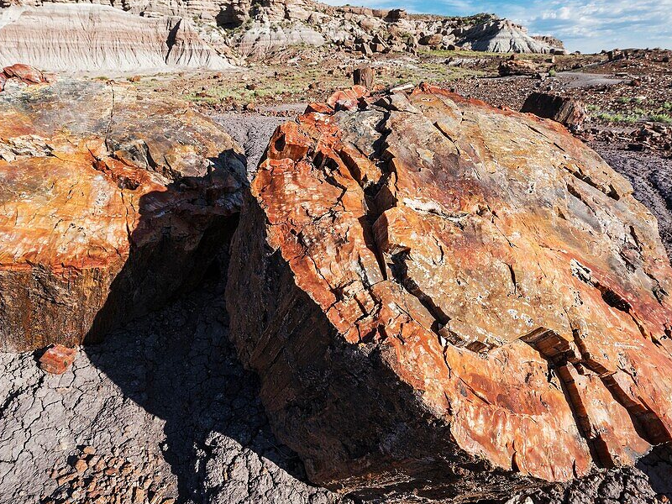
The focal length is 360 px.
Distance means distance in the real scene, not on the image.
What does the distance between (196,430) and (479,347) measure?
242 centimetres

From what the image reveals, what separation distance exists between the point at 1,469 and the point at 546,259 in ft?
15.1

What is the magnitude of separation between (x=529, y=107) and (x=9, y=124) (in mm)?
11021

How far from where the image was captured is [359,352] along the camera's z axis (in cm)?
188

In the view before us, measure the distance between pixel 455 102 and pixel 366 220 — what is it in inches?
109

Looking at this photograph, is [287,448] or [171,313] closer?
[287,448]

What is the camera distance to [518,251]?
102 inches

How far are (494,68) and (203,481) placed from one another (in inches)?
1224

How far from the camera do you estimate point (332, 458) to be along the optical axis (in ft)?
7.95

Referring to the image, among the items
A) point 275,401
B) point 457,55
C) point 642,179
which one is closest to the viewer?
point 275,401

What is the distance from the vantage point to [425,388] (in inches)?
70.4

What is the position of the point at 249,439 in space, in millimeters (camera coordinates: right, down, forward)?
(-695, 1471, 2889)

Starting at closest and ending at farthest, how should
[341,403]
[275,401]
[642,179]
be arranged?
[341,403] → [275,401] → [642,179]

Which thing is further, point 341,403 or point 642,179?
point 642,179

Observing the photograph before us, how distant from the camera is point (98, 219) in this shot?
10.6 feet

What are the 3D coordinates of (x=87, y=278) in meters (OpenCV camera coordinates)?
(-2.19, 0.23, 3.10)

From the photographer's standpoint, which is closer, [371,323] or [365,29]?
[371,323]

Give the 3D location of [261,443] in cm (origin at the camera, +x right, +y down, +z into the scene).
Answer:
(-59, 148, 286)

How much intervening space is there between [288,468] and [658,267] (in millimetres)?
3749

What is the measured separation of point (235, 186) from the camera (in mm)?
3954

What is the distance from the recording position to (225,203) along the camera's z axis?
3.81m

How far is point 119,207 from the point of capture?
340cm

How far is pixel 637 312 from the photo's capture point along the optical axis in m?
2.88
